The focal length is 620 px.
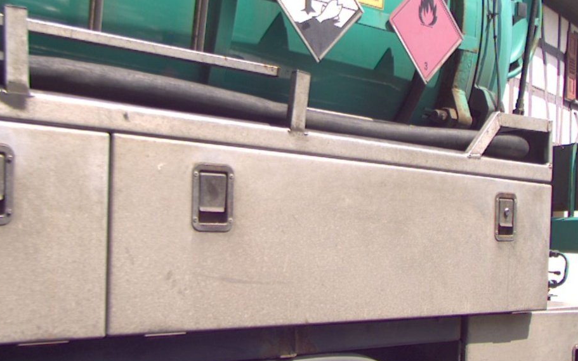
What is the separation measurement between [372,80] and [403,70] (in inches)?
6.0

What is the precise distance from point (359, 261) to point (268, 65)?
60 centimetres

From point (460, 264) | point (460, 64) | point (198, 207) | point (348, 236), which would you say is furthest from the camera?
point (460, 64)

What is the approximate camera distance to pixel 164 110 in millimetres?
1511

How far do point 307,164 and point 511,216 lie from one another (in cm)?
91

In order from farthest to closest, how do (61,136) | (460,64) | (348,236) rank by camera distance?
1. (460,64)
2. (348,236)
3. (61,136)

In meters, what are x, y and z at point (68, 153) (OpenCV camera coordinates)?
(-0.52, -0.06, 1.45)

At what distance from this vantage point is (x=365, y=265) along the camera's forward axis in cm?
160

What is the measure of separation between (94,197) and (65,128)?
0.16 metres

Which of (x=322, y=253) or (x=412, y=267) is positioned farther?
(x=412, y=267)

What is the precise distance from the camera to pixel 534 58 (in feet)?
8.41

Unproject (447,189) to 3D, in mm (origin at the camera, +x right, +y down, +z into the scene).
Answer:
(458, 28, 1853)

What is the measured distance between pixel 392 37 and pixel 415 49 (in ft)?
0.93

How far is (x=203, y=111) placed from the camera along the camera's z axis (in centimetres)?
124

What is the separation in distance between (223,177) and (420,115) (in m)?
1.30

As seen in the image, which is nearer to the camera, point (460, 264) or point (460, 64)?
point (460, 264)

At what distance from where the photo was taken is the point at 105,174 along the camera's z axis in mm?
1409

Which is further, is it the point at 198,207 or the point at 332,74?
the point at 332,74

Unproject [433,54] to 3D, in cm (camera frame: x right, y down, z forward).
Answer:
(52, -43, 235)

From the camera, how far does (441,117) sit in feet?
8.04

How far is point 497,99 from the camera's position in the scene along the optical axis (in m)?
2.51

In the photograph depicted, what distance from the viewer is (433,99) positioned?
2.39 metres

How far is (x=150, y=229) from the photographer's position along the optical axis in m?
1.18
